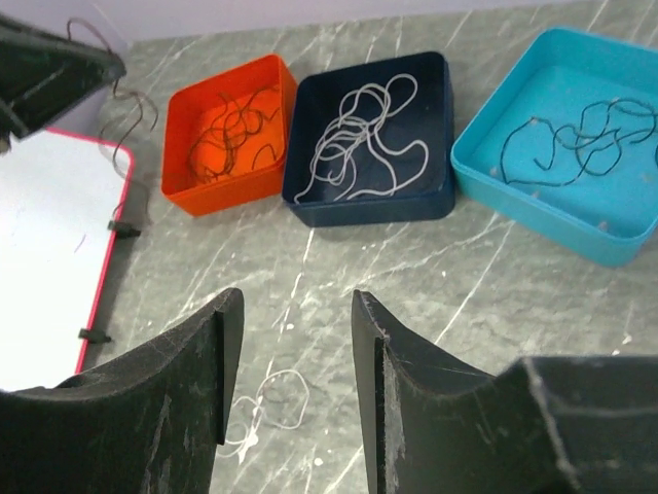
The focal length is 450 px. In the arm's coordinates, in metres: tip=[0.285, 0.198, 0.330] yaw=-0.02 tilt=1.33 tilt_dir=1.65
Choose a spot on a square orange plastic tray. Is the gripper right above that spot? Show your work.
Square orange plastic tray: pixel (214, 195)
Spot straight below the gripper: (437, 399)
Error right in the image ≈ -0.244 m
Error up in the image ≈ 0.255 m
Image right, in the arm's axes = (cos(yaw), sin(yaw)) = (cos(-0.02), sin(-0.02)) = (1.000, -0.020)
Image up, in the arm's axes = (-sin(yaw), cos(yaw)) = (0.020, 1.000)
Move = error right * image right + error up * image up = -0.244 * (1.000, -0.020) + 0.255 * (0.020, 1.000) = (-0.239, 0.260) m
New position = tip + move = (0.285, 0.198) + (-0.239, 0.260) = (0.046, 0.458) m
Distance to move = sqrt((-0.239)^2 + 0.260^2) = 0.353 m
Lined up (within 0.02 m)? 0.353 >= 0.02, so no
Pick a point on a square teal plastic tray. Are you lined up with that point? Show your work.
Square teal plastic tray: pixel (540, 220)
Spot straight below the gripper: (437, 399)
Error right in the image ≈ 0.116 m
Error up in the image ≈ 0.149 m
Image right, in the arm's axes = (cos(yaw), sin(yaw)) = (cos(-0.02), sin(-0.02)) = (1.000, -0.020)
Image up, in the arm's axes = (-sin(yaw), cos(yaw)) = (0.020, 1.000)
Move = error right * image right + error up * image up = 0.116 * (1.000, -0.020) + 0.149 * (0.020, 1.000) = (0.119, 0.147) m
New position = tip + move = (0.285, 0.198) + (0.119, 0.147) = (0.404, 0.345) m
Distance to move = sqrt(0.119^2 + 0.147^2) = 0.189 m
Lined up (within 0.02 m)? 0.189 >= 0.02, so no
